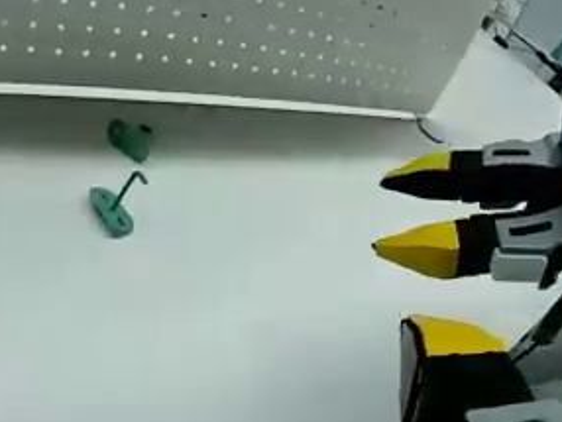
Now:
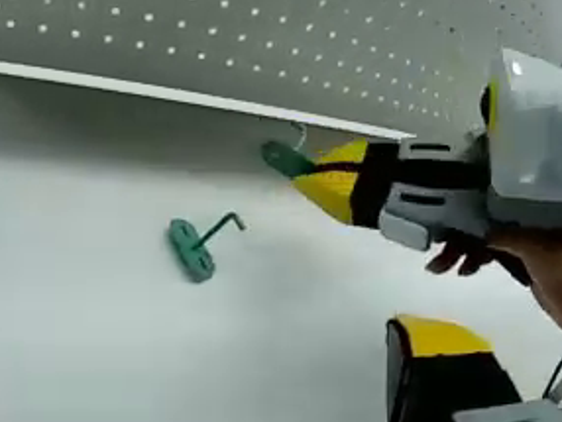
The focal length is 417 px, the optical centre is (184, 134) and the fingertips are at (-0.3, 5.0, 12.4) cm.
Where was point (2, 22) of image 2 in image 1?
out of view
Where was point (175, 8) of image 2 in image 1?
[82, 16]
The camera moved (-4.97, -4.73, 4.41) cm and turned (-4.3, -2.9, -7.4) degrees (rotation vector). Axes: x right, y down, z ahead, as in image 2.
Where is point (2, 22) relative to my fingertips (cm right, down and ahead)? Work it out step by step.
Same point in image 1: out of view, so can't triangulate
Depth ≈ 28.7 cm
Right of the camera ≈ -13.8 cm
Down from the camera ≈ -8.5 cm
From the fingertips = (right, down, depth) - fingertips = (-13.8, -8.5, 28.7) - (-0.3, 5.0, 12.4) = (-13.5, -13.5, 16.3) cm
Between the fingers? no
